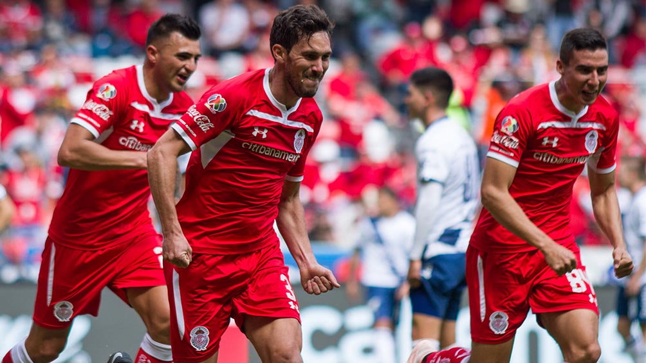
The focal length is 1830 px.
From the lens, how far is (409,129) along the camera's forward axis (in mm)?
33562

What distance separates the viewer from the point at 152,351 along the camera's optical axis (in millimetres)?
12437

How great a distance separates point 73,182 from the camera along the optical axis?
504 inches

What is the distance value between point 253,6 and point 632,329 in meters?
19.2

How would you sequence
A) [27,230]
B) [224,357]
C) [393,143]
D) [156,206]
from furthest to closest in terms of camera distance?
[393,143], [27,230], [224,357], [156,206]

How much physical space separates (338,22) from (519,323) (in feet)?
86.2

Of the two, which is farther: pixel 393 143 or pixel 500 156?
pixel 393 143

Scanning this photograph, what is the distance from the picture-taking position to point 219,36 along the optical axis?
35.5 metres

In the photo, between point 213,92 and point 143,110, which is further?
point 143,110

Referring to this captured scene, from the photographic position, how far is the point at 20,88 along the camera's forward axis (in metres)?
30.6

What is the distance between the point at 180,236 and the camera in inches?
398

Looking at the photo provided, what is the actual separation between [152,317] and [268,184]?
1.81m

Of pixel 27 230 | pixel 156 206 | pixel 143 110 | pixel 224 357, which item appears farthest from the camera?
pixel 27 230

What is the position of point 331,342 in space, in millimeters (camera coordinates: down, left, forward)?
(1751, -95, 19922)

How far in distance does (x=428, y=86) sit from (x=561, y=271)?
16.4 feet

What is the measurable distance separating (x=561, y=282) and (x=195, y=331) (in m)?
2.43

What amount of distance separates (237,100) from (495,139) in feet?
6.14

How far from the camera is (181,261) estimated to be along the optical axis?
9.95 m

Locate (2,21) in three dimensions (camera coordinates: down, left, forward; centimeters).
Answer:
(-296, 593, 3384)

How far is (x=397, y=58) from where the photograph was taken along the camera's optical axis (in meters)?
34.9

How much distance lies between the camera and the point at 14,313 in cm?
1906

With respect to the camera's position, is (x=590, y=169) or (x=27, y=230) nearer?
(x=590, y=169)

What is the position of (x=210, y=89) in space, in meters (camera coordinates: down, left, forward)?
(-0.55, 0.68, 10.95)
